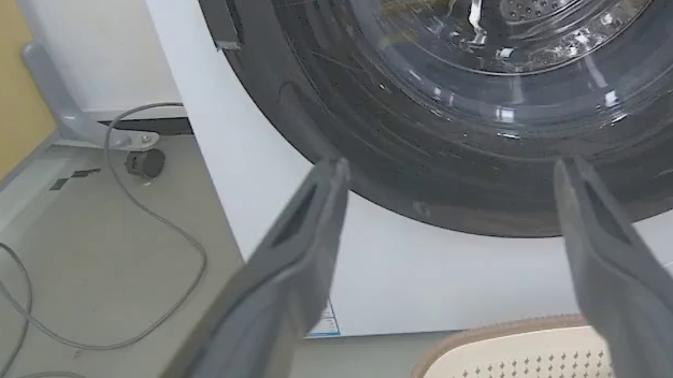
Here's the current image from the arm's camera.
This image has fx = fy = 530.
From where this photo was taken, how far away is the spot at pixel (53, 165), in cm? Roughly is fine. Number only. 118
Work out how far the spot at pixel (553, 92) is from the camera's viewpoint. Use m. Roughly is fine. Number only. 0.46
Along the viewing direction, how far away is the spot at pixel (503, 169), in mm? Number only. 452
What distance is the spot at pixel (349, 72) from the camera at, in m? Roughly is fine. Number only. 0.43
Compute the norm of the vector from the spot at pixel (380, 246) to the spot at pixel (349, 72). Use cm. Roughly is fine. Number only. 21
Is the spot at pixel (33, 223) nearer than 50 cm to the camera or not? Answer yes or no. No.
